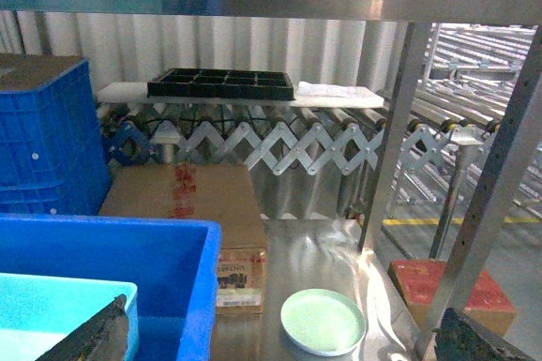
Question: Seen from the camera, does the crate near <9, 318> have to move closer or farther to get over to the pale green dish near <323, 323>?
Answer: farther

Question: Judging by the photo, is the pale green dish near <323, 323> more to the left or more to the right than the crate near <9, 318>?
Answer: right

Question: Is a gripper opening of 40 centimeters too small to fit around the pale green dish near <323, 323>? Return a boolean.
Answer: false

